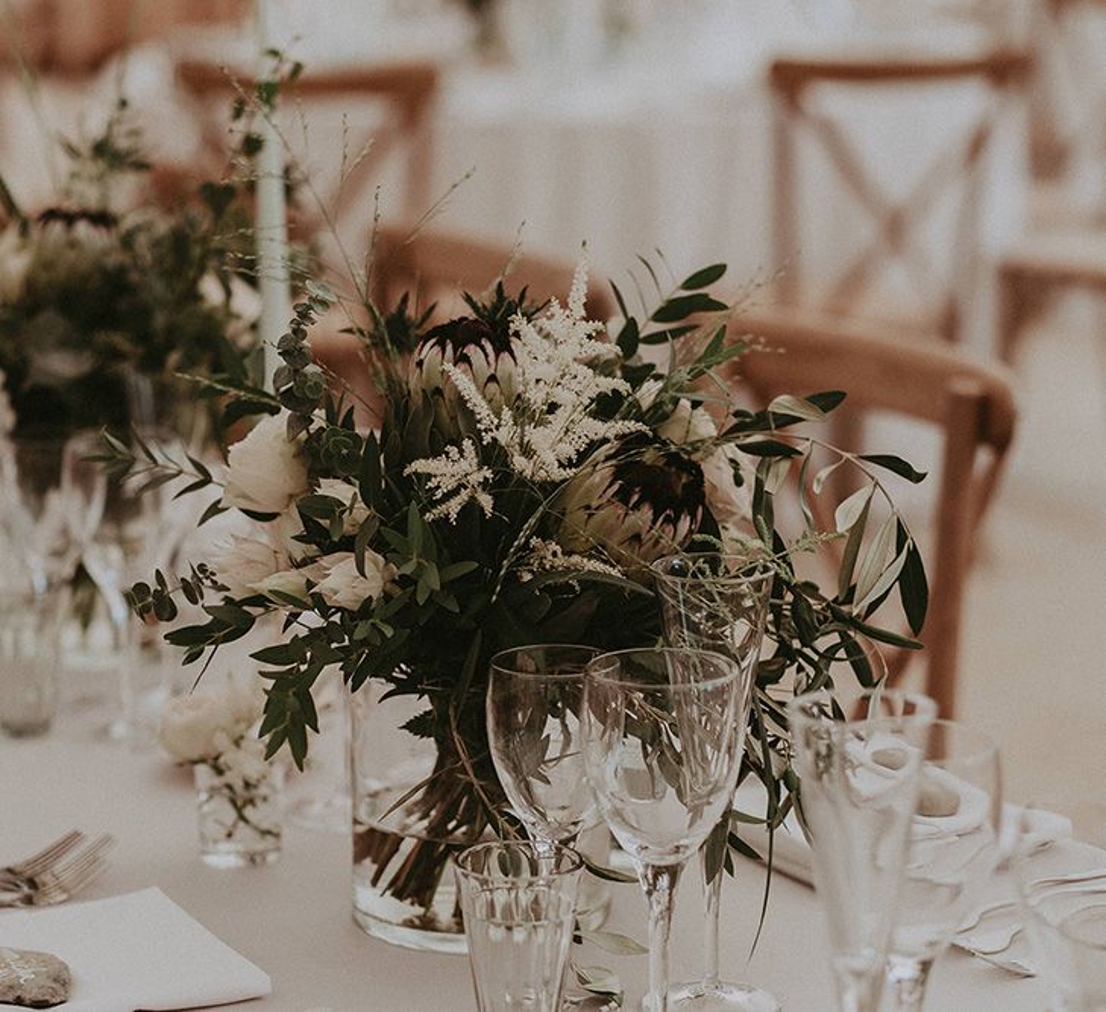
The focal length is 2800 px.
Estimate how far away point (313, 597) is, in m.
1.45
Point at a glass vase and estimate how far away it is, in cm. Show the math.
Position in the image: (407, 827)
Edges: (380, 688), (422, 949)
Span in pixels = sqrt((422 - 380)^2 + (949 - 688)^2) = 264 px
Real span ≈ 14.4 cm
Depth = focal length * real span / span in pixels = 2800 * 14.4 / 264 = 152.7 cm
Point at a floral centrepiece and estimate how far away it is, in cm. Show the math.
Position in the image: (519, 527)
Edges: (137, 594), (908, 466)
Span in pixels = sqrt((908 - 137)^2 + (594 - 466)^2) = 782 px
Real span ≈ 40.7 cm
Depth = focal length * real span / span in pixels = 2800 * 40.7 / 782 = 145.7 cm
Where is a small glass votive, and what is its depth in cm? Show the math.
Position in the image: (240, 806)
Edges: (238, 867), (243, 738)
Span in pixels = sqrt((243 - 238)^2 + (867 - 738)^2) = 129 px
Real span ≈ 7.5 cm
Depth = focal length * real span / span in pixels = 2800 * 7.5 / 129 = 162.8 cm
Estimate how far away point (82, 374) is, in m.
2.06
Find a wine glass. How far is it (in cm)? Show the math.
Position in the image: (117, 568)
Edges: (96, 434), (150, 744)
Span in pixels = sqrt((150 - 96)^2 + (744 - 434)^2) = 315 px
Real span ≈ 21.2 cm
Depth = focal length * real span / span in pixels = 2800 * 21.2 / 315 = 188.4 cm
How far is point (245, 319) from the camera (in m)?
2.08
